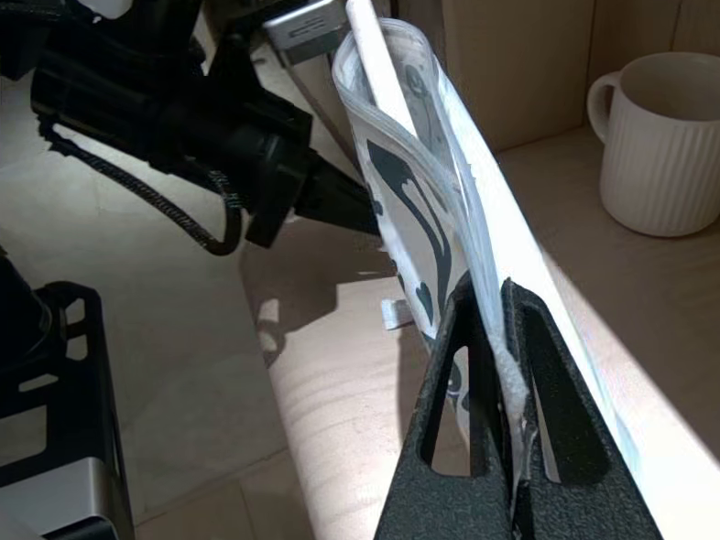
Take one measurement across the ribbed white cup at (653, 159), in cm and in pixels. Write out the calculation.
True size ≈ 12.5 cm
Endpoints: (631, 228), (689, 53)
Size in pixels = sqrt((689 - 631)^2 + (228 - 53)^2) = 184 px
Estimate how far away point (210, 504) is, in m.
1.156
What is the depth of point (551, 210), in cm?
45.5
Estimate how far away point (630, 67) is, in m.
0.404
